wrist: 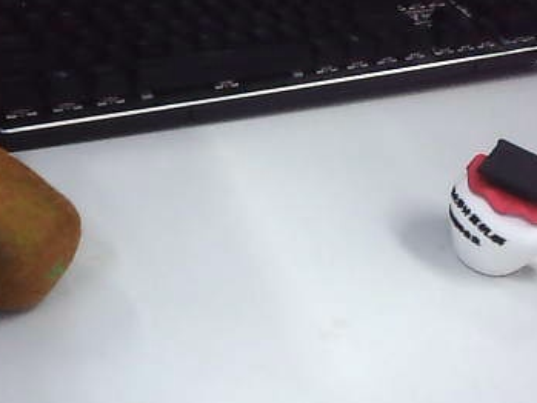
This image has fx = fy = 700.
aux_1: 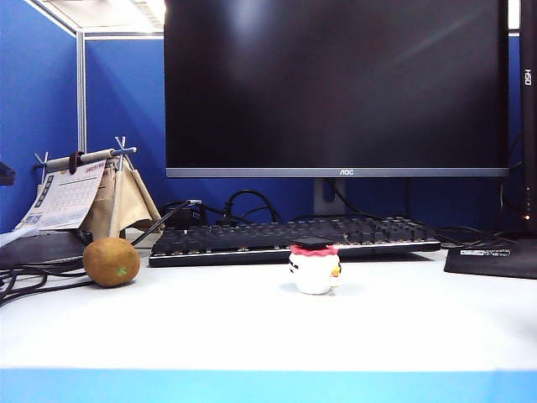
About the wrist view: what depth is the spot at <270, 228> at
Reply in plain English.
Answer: The distance from the camera to the spot at <270, 228> comes out to 34.3 centimetres.
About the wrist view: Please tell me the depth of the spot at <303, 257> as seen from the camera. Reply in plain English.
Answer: The depth of the spot at <303, 257> is 33.0 centimetres.
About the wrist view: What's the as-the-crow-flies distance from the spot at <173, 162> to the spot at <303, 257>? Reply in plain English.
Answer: As the crow flies, the spot at <173, 162> to the spot at <303, 257> is 9.3 centimetres.
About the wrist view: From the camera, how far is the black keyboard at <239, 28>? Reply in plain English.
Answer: Judging by eye, the black keyboard at <239, 28> is 42.5 centimetres from the camera.
